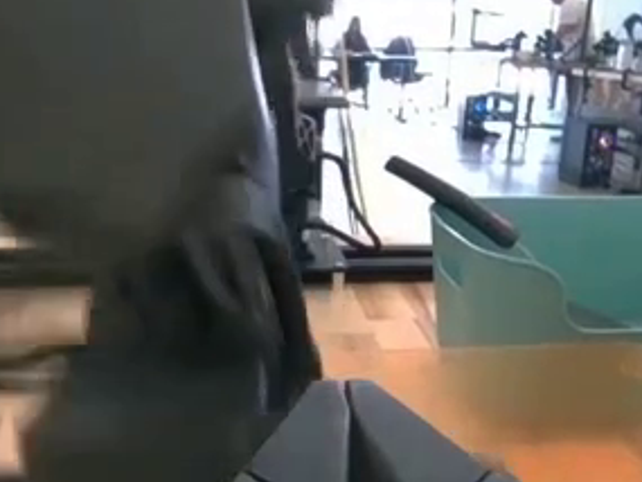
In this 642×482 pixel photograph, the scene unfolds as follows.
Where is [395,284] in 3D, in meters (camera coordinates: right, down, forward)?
(0.075, 0.046, 0.750)

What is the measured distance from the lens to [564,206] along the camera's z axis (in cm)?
61.7

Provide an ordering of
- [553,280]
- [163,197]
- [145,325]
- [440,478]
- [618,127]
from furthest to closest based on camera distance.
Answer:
[618,127] → [553,280] → [145,325] → [163,197] → [440,478]

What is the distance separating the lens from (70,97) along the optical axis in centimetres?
13.2

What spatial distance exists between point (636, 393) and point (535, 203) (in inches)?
7.88

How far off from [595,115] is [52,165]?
478.5 cm

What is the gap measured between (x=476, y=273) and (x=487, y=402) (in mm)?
84

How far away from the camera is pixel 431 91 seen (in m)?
5.13

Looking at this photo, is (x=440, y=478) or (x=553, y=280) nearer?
(x=440, y=478)

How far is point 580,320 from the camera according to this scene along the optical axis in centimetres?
57.9

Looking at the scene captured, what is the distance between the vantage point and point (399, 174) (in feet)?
1.97

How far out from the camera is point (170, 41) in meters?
0.14

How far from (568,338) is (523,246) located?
17.0cm

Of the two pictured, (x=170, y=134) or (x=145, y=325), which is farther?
(x=145, y=325)

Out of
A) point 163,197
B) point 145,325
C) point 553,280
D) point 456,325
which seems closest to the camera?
point 163,197

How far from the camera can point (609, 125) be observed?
14.679 feet

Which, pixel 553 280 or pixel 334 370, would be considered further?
pixel 334 370

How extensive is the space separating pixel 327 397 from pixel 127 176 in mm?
58

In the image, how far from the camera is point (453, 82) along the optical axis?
5.14 metres

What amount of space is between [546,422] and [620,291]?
0.21 meters

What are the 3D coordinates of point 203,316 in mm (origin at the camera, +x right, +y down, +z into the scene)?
(-31, 20, 190)

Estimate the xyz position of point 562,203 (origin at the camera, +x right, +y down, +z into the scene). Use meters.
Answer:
(0.198, -0.030, 0.617)

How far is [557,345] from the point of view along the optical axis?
1.506 ft
